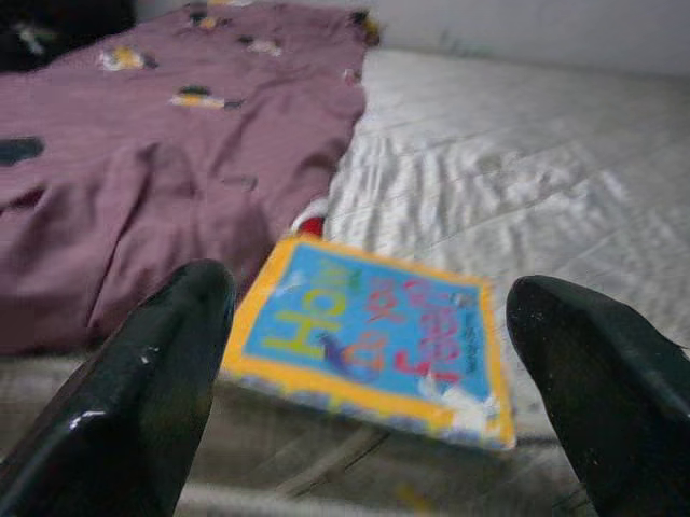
sensor-to-book located at (377, 334) distance = 0.31 m
viewer distance to the point at (632, 315) = 0.07 m
the point at (31, 46) camera depth = 1.10 m
the point at (667, 250) vs the point at (374, 119) nearer = The point at (667, 250)
